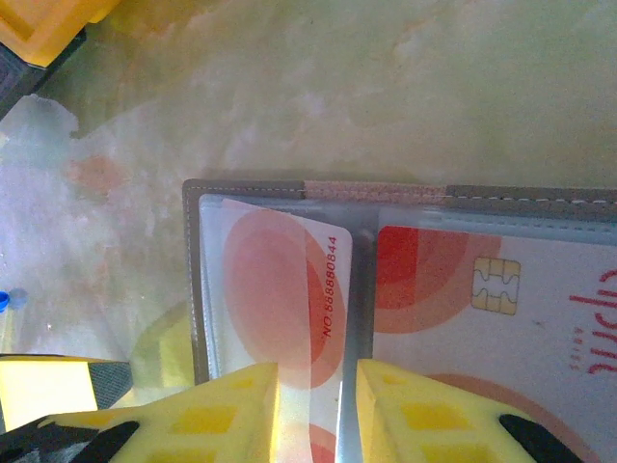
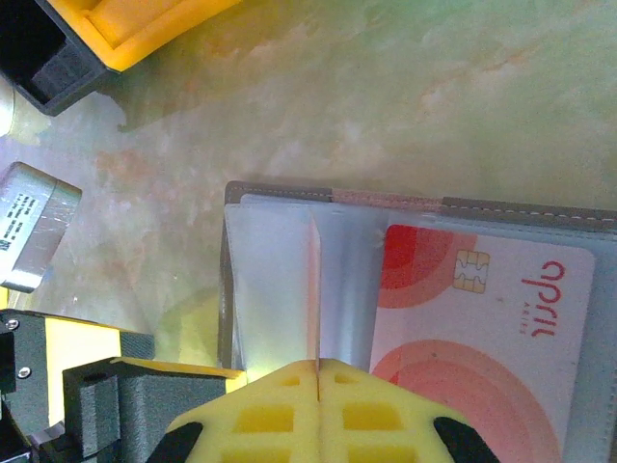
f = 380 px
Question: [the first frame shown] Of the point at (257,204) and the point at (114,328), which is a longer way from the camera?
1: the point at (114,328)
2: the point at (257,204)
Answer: 1

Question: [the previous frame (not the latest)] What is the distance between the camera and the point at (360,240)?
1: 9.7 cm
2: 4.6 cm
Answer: 1

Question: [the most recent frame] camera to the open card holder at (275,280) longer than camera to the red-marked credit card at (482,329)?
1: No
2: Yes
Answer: 2

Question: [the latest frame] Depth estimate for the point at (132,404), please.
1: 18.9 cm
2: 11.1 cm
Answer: 2

